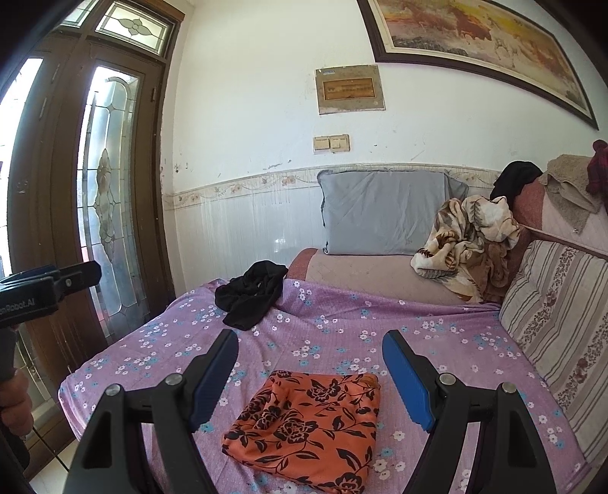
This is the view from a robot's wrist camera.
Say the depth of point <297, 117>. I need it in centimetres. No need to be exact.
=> About 101 cm.
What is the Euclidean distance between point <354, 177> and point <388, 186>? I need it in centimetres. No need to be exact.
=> Just about 15 cm.
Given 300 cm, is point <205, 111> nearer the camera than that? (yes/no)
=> yes
